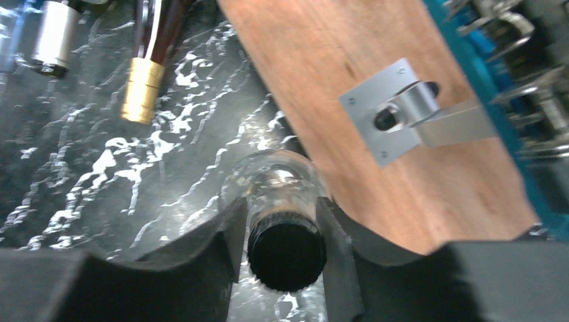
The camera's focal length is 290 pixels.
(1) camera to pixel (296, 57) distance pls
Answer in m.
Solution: 0.346 meters.
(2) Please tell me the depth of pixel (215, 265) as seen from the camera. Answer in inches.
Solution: 3.9 inches.
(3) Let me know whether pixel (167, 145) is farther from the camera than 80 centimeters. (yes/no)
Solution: No.
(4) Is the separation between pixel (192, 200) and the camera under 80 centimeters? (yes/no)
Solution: Yes.
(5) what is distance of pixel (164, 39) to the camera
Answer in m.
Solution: 0.297 meters.
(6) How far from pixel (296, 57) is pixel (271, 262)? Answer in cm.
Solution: 29.3 centimeters.
